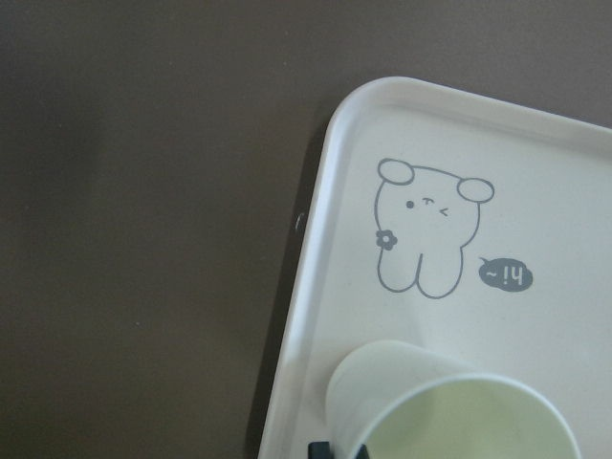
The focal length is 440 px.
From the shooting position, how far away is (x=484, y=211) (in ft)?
0.73

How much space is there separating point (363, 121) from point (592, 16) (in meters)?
0.14

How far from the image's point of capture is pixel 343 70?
216 millimetres

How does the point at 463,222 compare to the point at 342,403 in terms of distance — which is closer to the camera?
the point at 342,403

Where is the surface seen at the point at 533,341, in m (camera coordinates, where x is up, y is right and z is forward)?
(-0.055, 0.113, 0.222)

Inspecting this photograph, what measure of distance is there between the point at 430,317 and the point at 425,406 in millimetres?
43

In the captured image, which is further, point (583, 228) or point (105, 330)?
point (583, 228)

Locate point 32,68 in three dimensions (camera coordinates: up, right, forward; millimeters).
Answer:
(74, -124, 201)

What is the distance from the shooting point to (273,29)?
0.21 metres

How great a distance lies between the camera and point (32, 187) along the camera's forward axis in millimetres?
200

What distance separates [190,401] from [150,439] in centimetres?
2.5

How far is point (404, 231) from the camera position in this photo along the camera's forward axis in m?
0.22

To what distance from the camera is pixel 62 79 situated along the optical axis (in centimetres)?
20.2

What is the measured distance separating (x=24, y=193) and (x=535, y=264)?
0.25 meters

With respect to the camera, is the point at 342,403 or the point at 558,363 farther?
the point at 558,363

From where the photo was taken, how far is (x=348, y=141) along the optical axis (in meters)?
0.21

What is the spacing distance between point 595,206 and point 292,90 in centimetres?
16.5

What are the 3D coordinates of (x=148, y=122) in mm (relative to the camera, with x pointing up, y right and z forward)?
(51, -73, 206)

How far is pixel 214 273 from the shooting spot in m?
0.21

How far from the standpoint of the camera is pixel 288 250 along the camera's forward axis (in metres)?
0.21

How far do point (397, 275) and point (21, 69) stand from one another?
0.650 ft
